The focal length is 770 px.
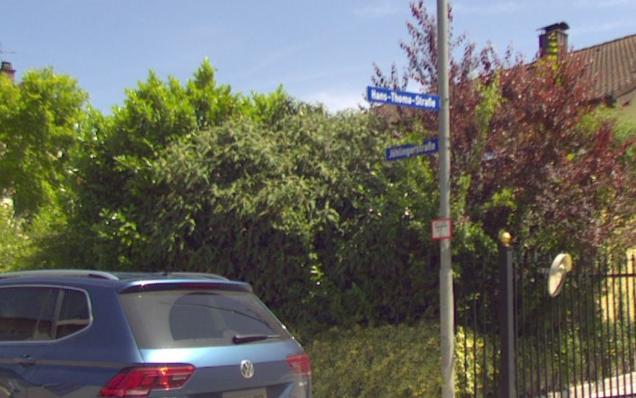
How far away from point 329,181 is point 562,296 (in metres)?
2.91

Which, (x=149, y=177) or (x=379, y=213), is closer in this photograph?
(x=379, y=213)

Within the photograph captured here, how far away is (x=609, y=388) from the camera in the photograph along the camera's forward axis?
9729mm

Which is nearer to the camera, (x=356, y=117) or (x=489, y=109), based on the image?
(x=489, y=109)

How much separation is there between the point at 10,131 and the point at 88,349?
15.3 m

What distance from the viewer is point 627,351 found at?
10.3 metres

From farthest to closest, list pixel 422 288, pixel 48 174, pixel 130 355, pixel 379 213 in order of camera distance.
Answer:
pixel 48 174 → pixel 422 288 → pixel 379 213 → pixel 130 355

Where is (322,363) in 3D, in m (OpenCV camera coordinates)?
(0.02, 0.89, 4.24)

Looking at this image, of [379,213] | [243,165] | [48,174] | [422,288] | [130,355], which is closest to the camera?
[130,355]

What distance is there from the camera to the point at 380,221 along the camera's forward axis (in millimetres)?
8451

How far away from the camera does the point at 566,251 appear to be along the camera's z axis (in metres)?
8.86

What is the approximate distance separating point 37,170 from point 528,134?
543 inches

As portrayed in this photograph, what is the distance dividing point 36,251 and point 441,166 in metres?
6.92

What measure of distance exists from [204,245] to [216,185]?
0.80 metres

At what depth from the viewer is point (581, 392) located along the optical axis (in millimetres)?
9375

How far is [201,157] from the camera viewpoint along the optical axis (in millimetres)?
10587

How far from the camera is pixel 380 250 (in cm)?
870

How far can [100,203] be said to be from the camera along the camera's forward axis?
11840 millimetres

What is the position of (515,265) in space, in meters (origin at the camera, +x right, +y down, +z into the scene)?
(1.99, 0.66, 7.81)

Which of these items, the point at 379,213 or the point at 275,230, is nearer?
the point at 379,213

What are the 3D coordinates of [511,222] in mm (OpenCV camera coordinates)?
(2188, 274, 8846)

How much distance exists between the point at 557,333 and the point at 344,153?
3355 millimetres

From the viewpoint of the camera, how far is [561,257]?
825 centimetres
